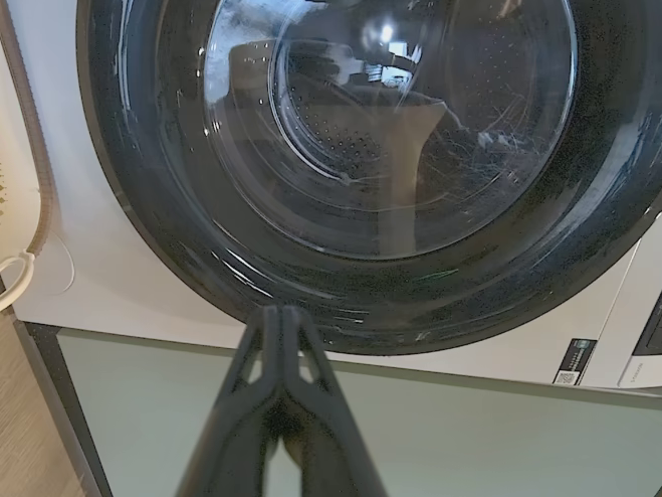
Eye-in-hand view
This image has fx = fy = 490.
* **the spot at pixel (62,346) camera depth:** 62.8 centimeters.
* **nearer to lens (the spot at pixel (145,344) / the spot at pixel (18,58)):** The spot at pixel (18,58).
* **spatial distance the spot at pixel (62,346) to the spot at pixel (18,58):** 37.7 centimeters.
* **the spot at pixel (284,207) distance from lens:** 49.2 centimeters.
